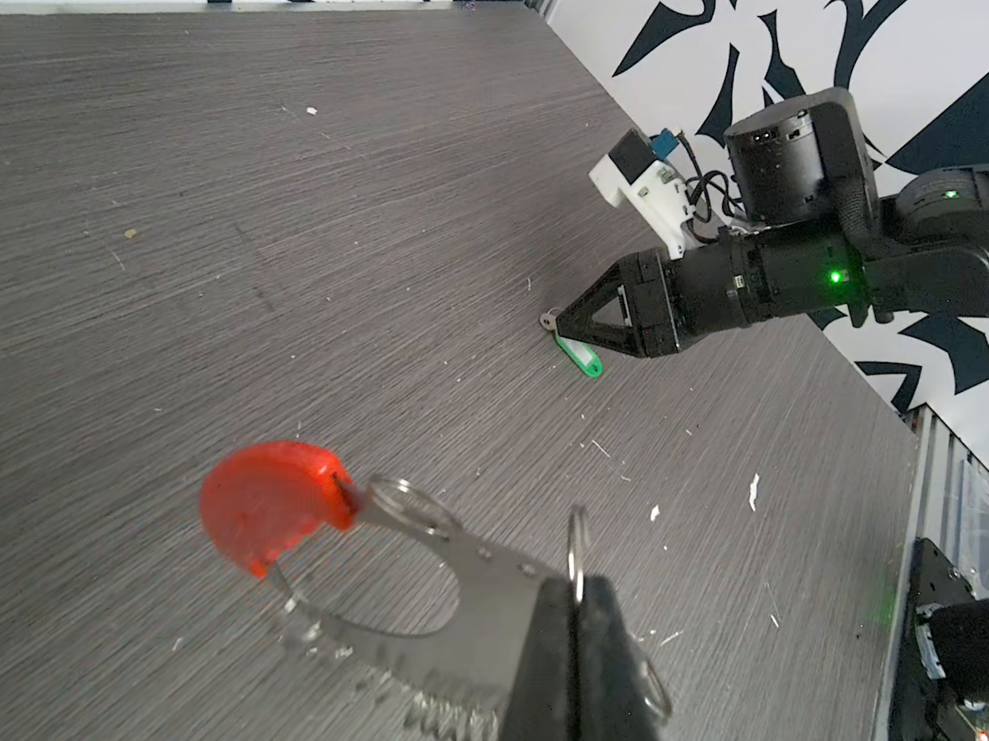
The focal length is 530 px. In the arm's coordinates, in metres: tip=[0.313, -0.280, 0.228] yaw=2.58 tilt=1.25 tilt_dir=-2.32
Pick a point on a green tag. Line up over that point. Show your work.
Green tag: at (576, 349)
Where the gripper would land: (334, 735)
Error right in the picture ≈ 0.118 m
Error up in the picture ≈ 0.236 m
Picture right, in the arm's axes = (cos(yaw), sin(yaw)) = (cos(2.58), sin(2.58)) = (-0.846, 0.533)
Picture up, in the arm's axes = (-sin(yaw), cos(yaw)) = (-0.533, -0.846)
Move = error right × picture right + error up × picture up = 0.118 × (-0.846, 0.533) + 0.236 × (-0.533, -0.846) = (-0.226, -0.137) m
New position = tip + move = (0.313, -0.280) + (-0.226, -0.137) = (0.087, -0.417) m
Length of the move = √((-0.226)² + (-0.137)²) = 0.264 m
Lined up before moving (within 0.02 m)? 0.264 ≥ 0.02, so no
